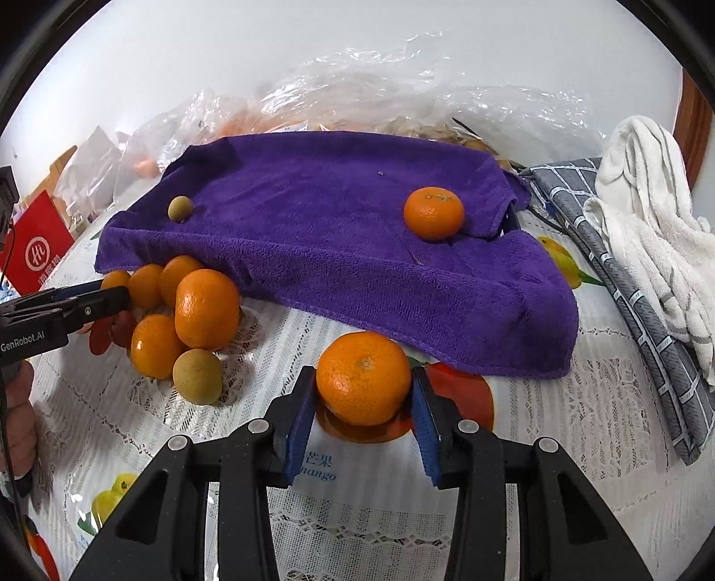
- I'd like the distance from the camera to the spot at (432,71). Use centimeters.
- 22.7 cm
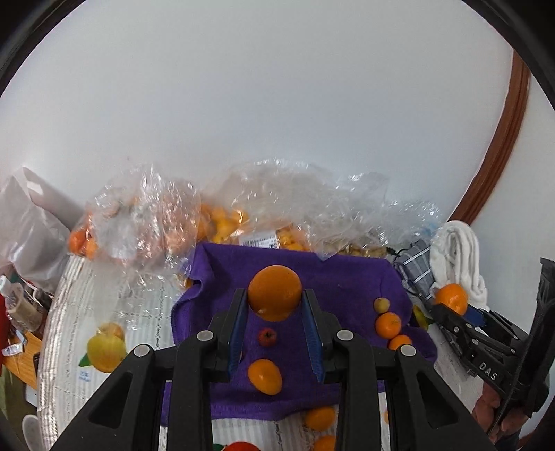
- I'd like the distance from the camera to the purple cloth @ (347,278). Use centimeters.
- 33.7 cm
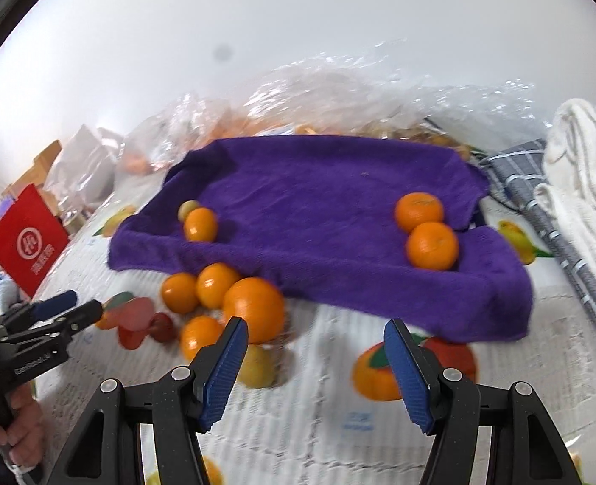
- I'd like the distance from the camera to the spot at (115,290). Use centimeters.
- 21.9 cm
